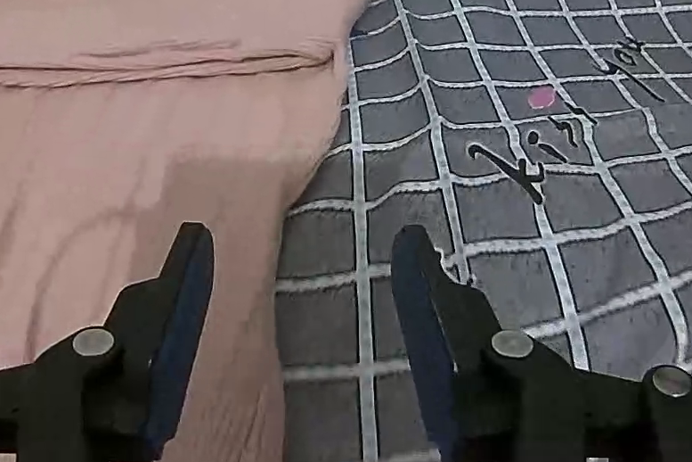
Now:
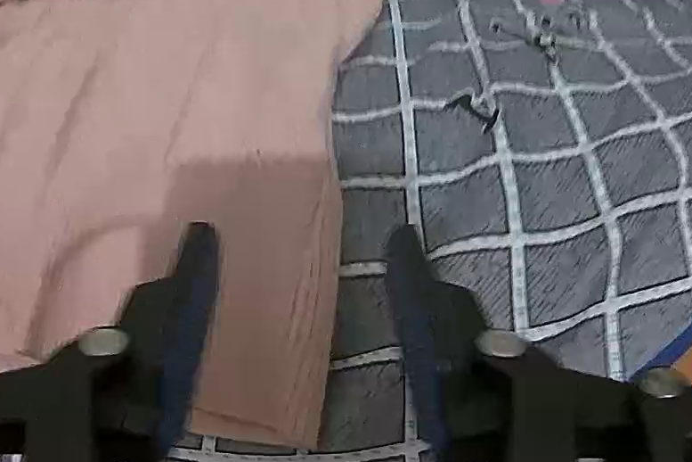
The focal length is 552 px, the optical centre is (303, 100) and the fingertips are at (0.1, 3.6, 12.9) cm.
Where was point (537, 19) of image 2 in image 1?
[522, 136]
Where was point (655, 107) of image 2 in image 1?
[656, 263]
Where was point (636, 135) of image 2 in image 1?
[633, 304]
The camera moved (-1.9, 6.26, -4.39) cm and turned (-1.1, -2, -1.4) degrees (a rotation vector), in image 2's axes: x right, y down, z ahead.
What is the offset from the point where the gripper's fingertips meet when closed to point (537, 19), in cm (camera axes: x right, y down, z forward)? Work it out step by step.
In image 1: (522, 136)
Lens distortion: too large to triangulate
Depth ~ 30.2 cm
Right of the camera ~ 13.8 cm
Down from the camera ~ -4.8 cm
Offset = (right, down, depth) - fingertips = (13.8, -4.8, 30.2) - (0.1, 3.6, 12.9) = (13.7, -8.4, 17.3) cm
Between the fingers? no
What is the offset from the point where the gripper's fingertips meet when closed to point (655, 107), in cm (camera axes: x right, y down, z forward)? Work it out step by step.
In image 1: (656, 263)
Lens distortion: too large to triangulate
Depth ~ 22.5 cm
Right of the camera ~ 16.8 cm
Down from the camera ~ 0.3 cm
Offset = (right, down, depth) - fingertips = (16.8, 0.3, 22.5) - (0.1, 3.6, 12.9) = (16.7, -3.3, 9.6) cm
Between the fingers? no
